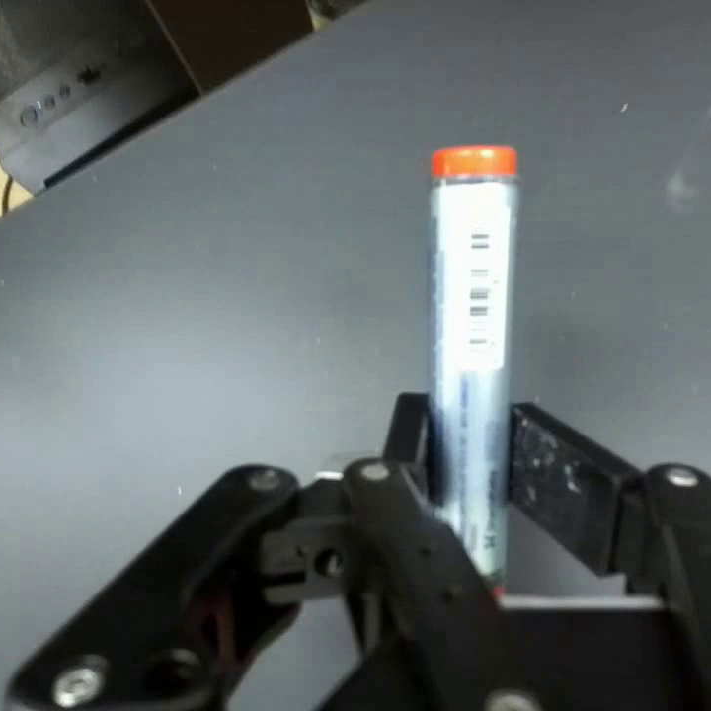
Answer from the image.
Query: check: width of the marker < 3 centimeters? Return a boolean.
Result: true
